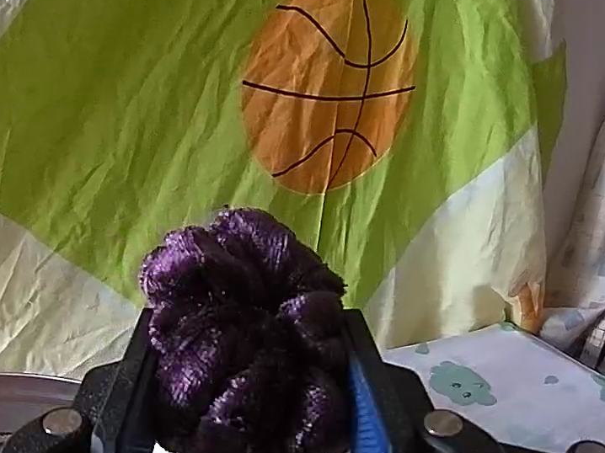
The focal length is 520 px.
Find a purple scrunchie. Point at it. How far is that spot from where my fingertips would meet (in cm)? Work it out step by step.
Where the fingertips would meet: pixel (251, 332), depth ≈ 12.9 cm
Purple scrunchie: pixel (243, 330), depth ≈ 9.7 cm
Forward = object depth - fingertip depth = 9.7 - 12.9 = -3.2 cm
Right of the fingertips ≈ -0.2 cm
Down from the fingertips ≈ -1.0 cm
Straight-line distance = sqrt(forward^2 + right^2 + down^2) = sqrt((-3.2)^2 + (-0.2)^2 + (-1.0)^2) = 3.4 cm
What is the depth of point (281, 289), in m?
0.109
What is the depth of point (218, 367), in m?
0.090
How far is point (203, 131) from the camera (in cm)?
35.1
